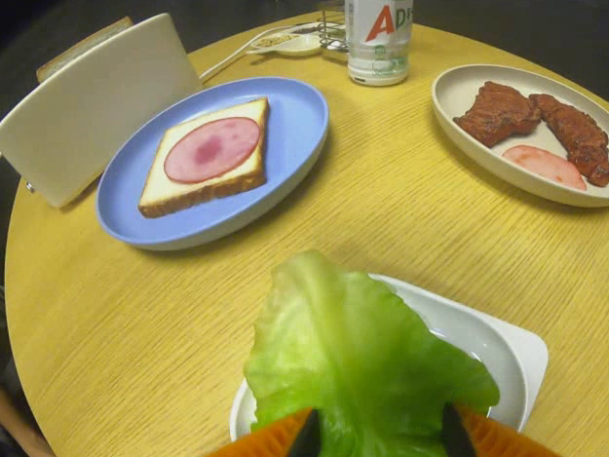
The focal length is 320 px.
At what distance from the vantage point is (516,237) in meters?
0.173

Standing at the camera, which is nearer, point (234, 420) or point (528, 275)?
point (234, 420)

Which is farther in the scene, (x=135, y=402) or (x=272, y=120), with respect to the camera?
(x=272, y=120)

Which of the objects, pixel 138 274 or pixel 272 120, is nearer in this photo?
pixel 138 274

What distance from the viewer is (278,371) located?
0.421 ft

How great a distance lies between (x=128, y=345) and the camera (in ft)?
0.588

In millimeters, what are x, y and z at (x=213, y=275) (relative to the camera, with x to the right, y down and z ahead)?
(-58, 31, 196)

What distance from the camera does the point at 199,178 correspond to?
0.226 metres

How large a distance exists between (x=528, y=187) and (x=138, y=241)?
0.258 metres

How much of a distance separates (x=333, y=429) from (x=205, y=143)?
245 millimetres

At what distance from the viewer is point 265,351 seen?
13.3 cm

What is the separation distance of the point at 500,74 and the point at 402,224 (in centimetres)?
24.5

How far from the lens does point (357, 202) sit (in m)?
0.210

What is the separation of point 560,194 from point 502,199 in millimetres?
44

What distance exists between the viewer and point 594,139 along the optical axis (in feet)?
0.602

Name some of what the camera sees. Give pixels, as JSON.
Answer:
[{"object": "leafy greens", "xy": [364, 381]}]

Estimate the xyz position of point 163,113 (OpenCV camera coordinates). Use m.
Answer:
(-0.149, -0.138, 0.282)

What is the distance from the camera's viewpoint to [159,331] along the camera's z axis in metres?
0.180
